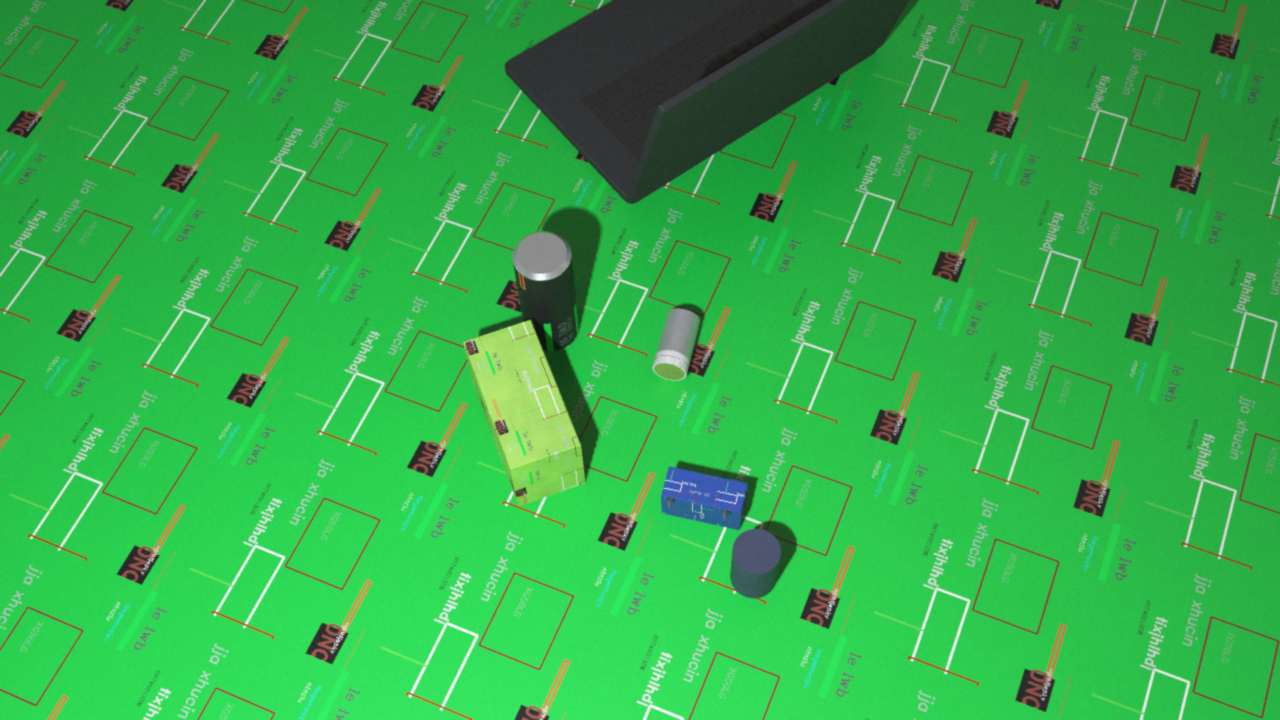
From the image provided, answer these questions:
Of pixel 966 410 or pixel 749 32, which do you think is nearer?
pixel 966 410

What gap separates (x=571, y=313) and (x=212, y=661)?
1.459ft

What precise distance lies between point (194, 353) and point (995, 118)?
0.852 metres

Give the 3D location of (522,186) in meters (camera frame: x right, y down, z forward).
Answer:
(-0.121, -0.179, 1.545)

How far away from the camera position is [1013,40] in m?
1.630

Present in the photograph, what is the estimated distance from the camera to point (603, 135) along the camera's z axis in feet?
5.120

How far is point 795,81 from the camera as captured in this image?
4.979 ft

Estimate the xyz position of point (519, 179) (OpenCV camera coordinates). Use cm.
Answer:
(-12.5, -18.7, 154.9)

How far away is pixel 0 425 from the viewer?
141.7 cm

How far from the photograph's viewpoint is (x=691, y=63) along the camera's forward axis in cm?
160.6

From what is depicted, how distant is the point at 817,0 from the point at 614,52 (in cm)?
23.4

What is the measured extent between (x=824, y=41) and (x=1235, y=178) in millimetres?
453

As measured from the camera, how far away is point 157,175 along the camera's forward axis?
5.120 feet

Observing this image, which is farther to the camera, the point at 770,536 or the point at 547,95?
the point at 547,95

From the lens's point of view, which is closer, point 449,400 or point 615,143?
point 449,400

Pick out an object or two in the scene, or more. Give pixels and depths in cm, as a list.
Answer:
- box (704, 498): 132.2 cm
- laptop (671, 51): 161.4 cm

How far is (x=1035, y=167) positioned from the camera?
5.067 feet

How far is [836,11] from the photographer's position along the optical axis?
1394 millimetres
